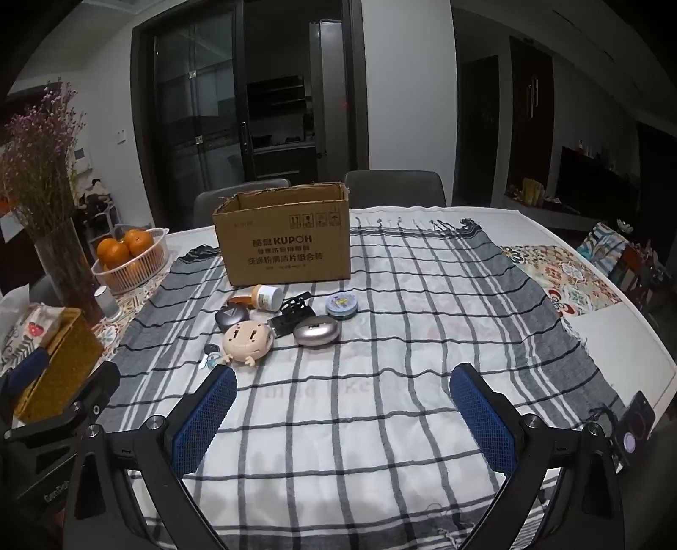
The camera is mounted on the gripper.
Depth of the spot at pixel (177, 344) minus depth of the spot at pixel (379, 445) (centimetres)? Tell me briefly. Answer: It's 11.7 centimetres farther away.
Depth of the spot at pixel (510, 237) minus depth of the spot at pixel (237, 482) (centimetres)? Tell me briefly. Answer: It's 43.0 centimetres farther away.
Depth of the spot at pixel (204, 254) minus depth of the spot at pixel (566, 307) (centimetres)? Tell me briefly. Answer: It's 22.1 centimetres farther away.
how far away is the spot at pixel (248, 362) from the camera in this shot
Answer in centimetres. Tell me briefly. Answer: Approximately 29.9 centimetres.
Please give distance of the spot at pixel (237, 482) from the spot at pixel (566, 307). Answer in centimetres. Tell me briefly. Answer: About 60.7 centimetres, straight-line.
